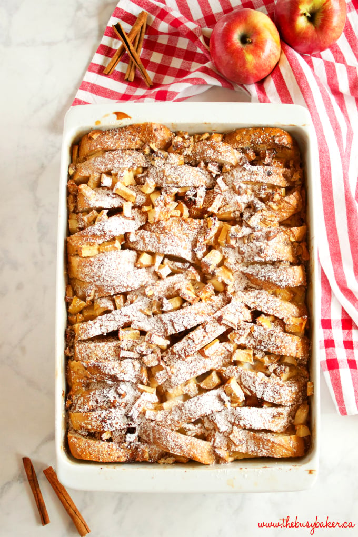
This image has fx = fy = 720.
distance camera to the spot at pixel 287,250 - 25.7in
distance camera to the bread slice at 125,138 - 26.2in
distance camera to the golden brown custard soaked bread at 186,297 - 25.4in
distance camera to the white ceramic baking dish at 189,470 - 25.0in
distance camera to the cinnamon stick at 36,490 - 29.2in
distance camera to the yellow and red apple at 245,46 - 27.7in
